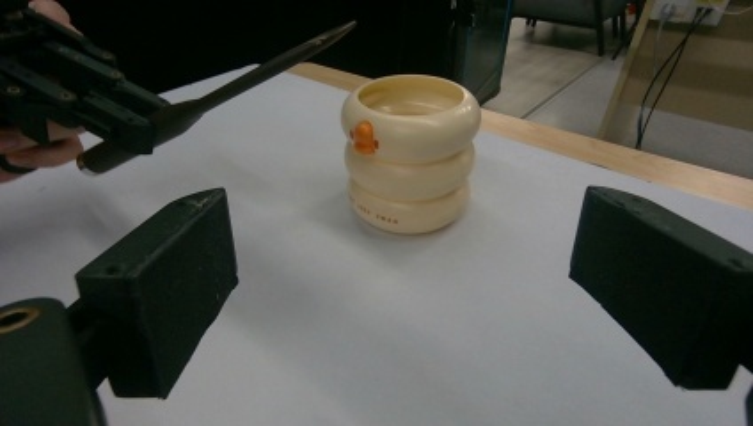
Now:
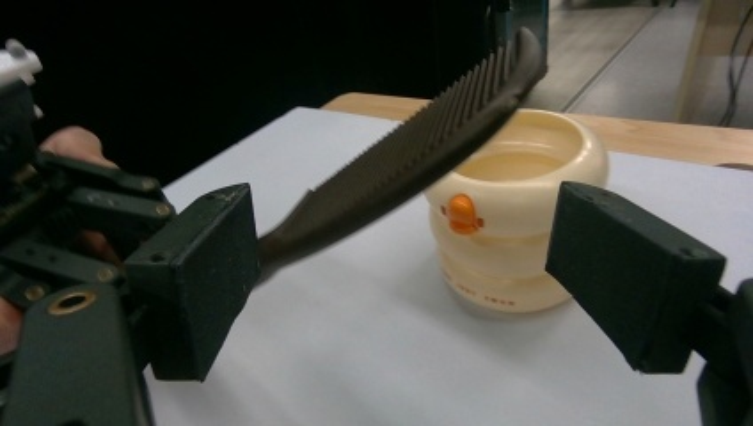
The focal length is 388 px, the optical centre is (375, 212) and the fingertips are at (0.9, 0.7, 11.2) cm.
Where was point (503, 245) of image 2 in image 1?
[393, 169]
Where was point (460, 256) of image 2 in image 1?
[361, 176]
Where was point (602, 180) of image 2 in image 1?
[471, 131]
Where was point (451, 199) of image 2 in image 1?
[358, 124]
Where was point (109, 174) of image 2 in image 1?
[78, 38]
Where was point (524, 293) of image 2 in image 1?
[407, 214]
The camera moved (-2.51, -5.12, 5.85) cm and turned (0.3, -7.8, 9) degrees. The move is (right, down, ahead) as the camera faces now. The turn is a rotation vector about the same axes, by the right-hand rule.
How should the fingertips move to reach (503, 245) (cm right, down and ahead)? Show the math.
In image 1: (393, 169)
Lens distortion: small
Without the rotation = (393, 169) rotated by (-0.3, 7.8, -9) degrees = (439, 164)
Disparity in y = 164 - 245 = -81 px
Pixels from centre = 164 - 212 = -48 px
Depth = (focal length × move down - pixels from centre × move ahead) / disparity = (388 × (-5.12) - (-48) × 5.85) / (-81) = (-1986.56 - (-280.8)) / (-81) = -1705.76 / (-81) = 21.1 cm
Right of the camera = (x - centre x) × depth / focal length = (503 - 375) × 21.1 / 388 = 7.0 cm
Down from the camera = (y - centre y) × depth / focal length = (245 - 212) × 21.1 / 388 = 1.8 cm
Offset = (right, down, depth) - fingertips = (7.0, 1.8, 21.1) - (0.9, 0.7, 11.2) = (6.1, 1.1, 9.9) cm
If I closed now, would that point be between the fingertips? no
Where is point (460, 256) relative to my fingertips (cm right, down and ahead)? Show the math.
In image 1: (361, 176)
Lens distortion: small
Without the rotation = (361, 176) rotated by (-0.3, 7.8, -9) degrees = (408, 176)
Disparity in y = 176 - 256 = -80 px
Pixels from centre = 176 - 212 = -36 px
Depth = (focal length × move down - pixels from centre × move ahead) / disparity = (388 × (-5.12) - (-36) × 5.85) / (-80) = (-1986.56 - (-210.6)) / (-80) = -1775.96 / (-80) = 22.2 cm
Right of the camera = (x - centre x) × depth / focal length = (460 - 375) × 22.2 / 388 = 4.9 cm
Down from the camera = (y - centre y) × depth / focal length = (256 - 212) × 22.2 / 388 = 2.5 cm
Offset = (right, down, depth) - fingertips = (4.9, 2.5, 22.2) - (0.9, 0.7, 11.2) = (4.0, 1.8, 11.0) cm
If I closed now, would that point be between the fingertips? no
